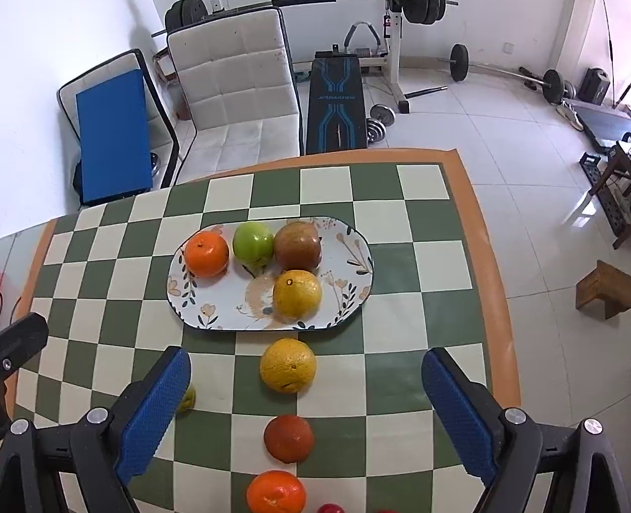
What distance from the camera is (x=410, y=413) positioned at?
1.042ft

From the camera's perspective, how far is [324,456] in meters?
0.303

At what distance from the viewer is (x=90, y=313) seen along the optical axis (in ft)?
1.356

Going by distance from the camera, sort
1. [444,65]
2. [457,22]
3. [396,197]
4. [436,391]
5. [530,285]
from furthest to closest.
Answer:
[444,65] > [457,22] > [530,285] > [396,197] > [436,391]

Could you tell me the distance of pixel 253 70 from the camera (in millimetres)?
899

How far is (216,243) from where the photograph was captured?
0.391m

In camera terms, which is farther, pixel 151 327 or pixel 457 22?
pixel 457 22

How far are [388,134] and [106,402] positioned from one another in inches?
65.53

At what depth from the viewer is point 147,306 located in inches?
16.21

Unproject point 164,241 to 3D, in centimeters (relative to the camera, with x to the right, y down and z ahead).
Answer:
(-24.5, -2.5, 46.5)

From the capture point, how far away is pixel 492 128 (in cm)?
158.1

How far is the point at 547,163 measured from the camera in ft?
4.669

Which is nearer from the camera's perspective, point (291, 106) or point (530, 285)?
point (291, 106)

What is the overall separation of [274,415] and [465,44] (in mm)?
2554

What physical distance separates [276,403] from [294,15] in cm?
211.8

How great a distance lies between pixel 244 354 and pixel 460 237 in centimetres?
33.8

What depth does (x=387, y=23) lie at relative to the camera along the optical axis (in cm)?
145.2

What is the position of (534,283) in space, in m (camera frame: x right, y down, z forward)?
(0.945, 0.109, 1.098)

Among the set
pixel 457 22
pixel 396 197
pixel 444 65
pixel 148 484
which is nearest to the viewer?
pixel 148 484

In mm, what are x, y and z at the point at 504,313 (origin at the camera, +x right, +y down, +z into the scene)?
(254, 74, 359)

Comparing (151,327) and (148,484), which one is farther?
(151,327)

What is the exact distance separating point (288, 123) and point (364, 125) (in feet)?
1.753

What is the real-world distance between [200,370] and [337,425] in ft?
0.605
